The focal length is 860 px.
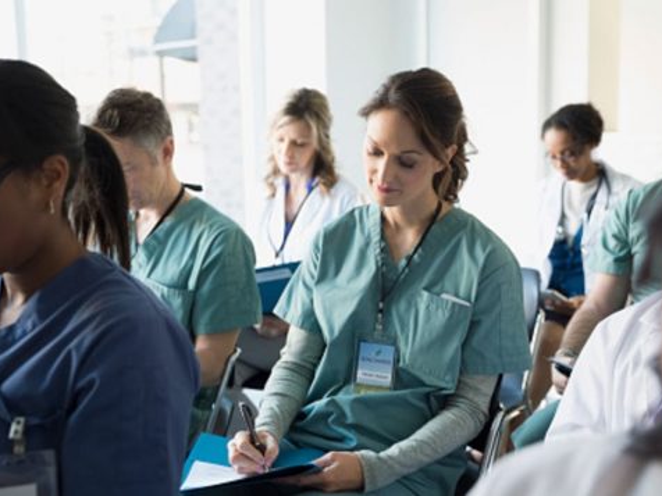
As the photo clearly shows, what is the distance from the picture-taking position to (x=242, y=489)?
170 centimetres

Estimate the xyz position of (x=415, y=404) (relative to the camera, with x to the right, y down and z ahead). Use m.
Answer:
(0.17, 0.32, 1.78)

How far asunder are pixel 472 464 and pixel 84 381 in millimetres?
1055

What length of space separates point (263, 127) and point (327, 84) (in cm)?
43

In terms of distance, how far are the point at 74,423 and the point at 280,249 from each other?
264cm

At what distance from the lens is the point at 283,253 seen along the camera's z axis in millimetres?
3743

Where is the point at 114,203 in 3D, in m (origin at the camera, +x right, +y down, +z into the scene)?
(-0.39, -0.08, 1.56)

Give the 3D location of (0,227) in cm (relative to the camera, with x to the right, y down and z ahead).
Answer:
(-45, -3, 120)

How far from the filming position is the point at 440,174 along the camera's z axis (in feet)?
6.55

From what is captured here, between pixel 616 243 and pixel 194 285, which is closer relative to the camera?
pixel 194 285

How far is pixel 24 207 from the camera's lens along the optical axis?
3.97 ft

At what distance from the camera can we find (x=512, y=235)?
192 inches

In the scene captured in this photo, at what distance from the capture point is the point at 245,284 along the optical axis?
2.07 metres

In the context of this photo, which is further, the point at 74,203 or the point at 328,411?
the point at 328,411

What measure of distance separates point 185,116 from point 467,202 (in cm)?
168

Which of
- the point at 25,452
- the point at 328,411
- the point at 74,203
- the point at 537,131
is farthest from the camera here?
the point at 537,131

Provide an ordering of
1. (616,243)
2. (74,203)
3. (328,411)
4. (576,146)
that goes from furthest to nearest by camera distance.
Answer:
(576,146), (616,243), (328,411), (74,203)

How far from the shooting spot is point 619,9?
171 inches

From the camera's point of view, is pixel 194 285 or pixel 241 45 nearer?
pixel 194 285

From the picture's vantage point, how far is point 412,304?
6.02 ft

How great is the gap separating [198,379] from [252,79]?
12.1 feet

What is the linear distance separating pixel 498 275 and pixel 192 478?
74 cm

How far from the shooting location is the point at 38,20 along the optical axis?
4.03 meters
